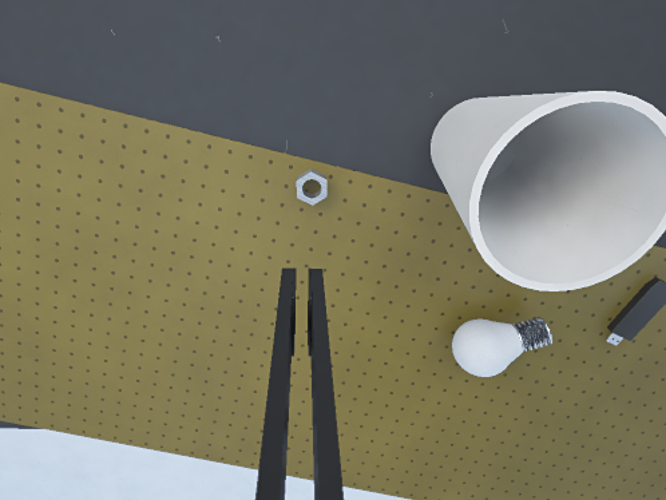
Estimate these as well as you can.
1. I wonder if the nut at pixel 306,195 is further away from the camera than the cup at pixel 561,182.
yes
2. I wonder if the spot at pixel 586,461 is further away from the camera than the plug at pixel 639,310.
yes
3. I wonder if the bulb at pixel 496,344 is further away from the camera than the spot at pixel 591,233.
yes
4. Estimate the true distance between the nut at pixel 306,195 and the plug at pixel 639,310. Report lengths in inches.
about 8.2 in
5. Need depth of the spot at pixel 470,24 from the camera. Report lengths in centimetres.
about 21.3 cm
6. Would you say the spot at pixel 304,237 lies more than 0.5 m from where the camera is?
no
